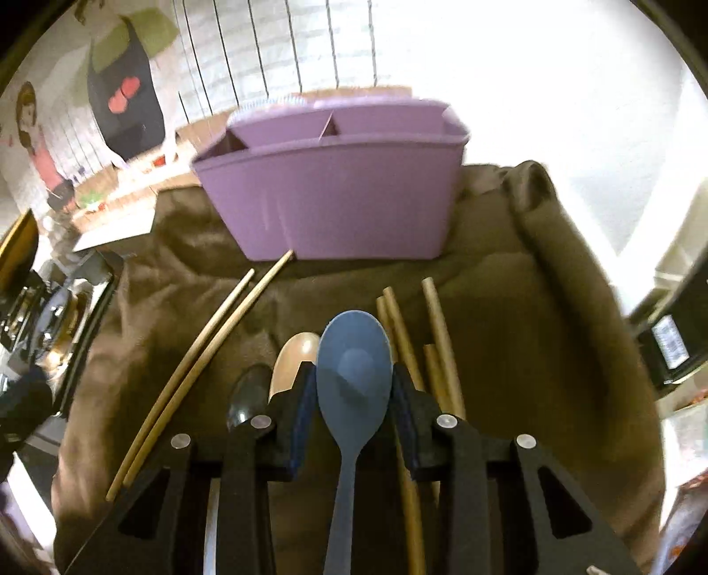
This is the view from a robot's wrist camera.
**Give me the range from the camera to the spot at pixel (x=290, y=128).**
It's about 19.1 cm away.

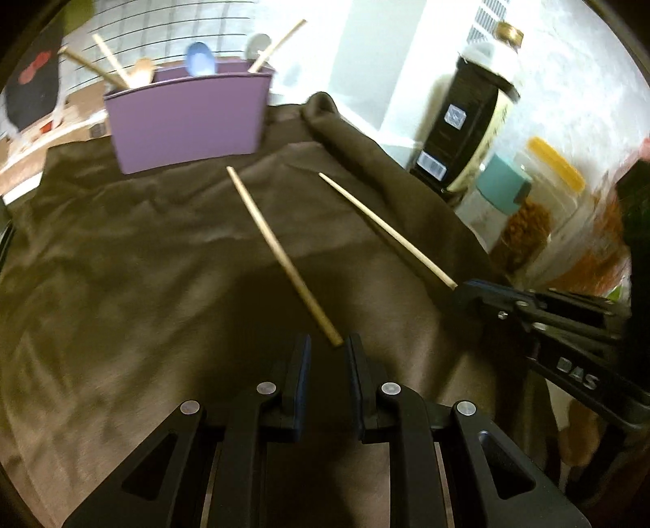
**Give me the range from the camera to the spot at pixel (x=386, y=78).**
It's about 22.6 cm away.

